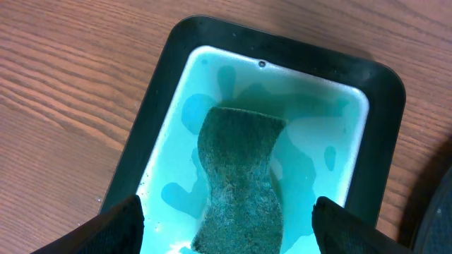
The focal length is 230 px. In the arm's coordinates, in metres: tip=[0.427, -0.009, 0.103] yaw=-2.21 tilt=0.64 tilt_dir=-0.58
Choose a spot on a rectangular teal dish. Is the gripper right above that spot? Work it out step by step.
Rectangular teal dish: pixel (176, 99)
Going straight down, the gripper lands at: (230, 191)
Gap right in the image ≈ -0.052 m
Gap up in the image ≈ 0.080 m
Image right, in the arm's axes = (cos(yaw), sin(yaw)) = (cos(-2.21), sin(-2.21)) = (-0.597, -0.803)
Image up, in the arm's axes = (-sin(yaw), cos(yaw)) = (0.803, -0.597)
Move = gap right × image right + gap up × image up = -0.052 × (-0.597, -0.803) + 0.080 × (0.803, -0.597) = (0.095, -0.006) m
Goal = tip + move = (0.427, -0.009) + (0.095, -0.006) = (0.522, -0.015) m
Length of the move = √(0.095² + (-0.006)²) = 0.095 m
Lined up (within 0.02 m)? 0.095 ≥ 0.02, so no
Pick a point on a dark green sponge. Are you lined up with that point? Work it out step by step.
Dark green sponge: pixel (240, 176)
Going straight down, the gripper lands at: (230, 191)
Gap right in the image ≈ 0.007 m
Gap up in the image ≈ 0.011 m
Image right, in the arm's axes = (cos(yaw), sin(yaw)) = (cos(-2.21), sin(-2.21)) = (-0.597, -0.803)
Image up, in the arm's axes = (-sin(yaw), cos(yaw)) = (0.803, -0.597)
Move = gap right × image right + gap up × image up = 0.007 × (-0.597, -0.803) + 0.011 × (0.803, -0.597) = (0.005, -0.012) m
Goal = tip + move = (0.427, -0.009) + (0.005, -0.012) = (0.432, -0.021) m
Length of the move = √(0.005² + (-0.012)²) = 0.013 m
Lined up (within 0.02 m)? 0.013 < 0.02, so yes
